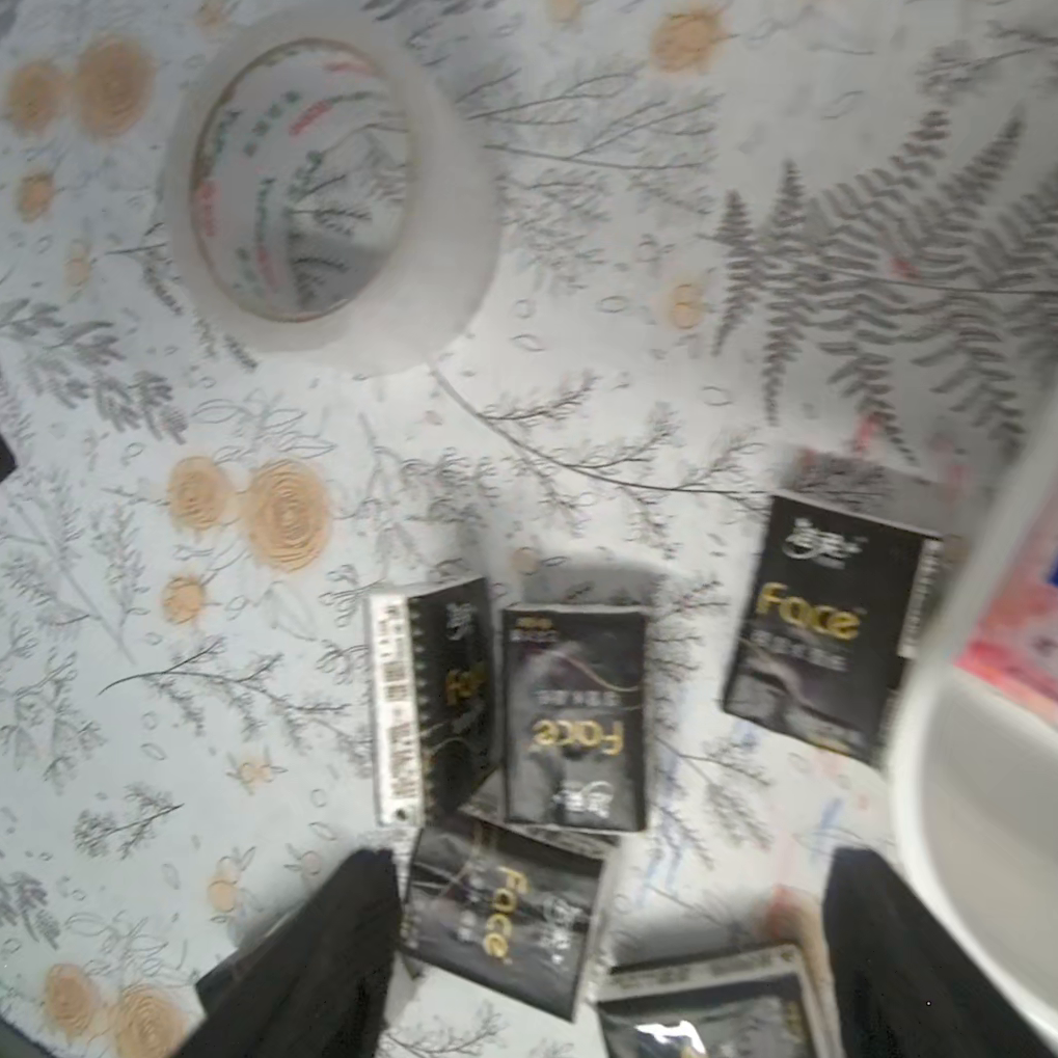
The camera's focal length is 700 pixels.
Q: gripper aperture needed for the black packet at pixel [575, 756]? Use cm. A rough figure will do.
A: About 4 cm.
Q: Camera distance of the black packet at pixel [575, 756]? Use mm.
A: About 212 mm.
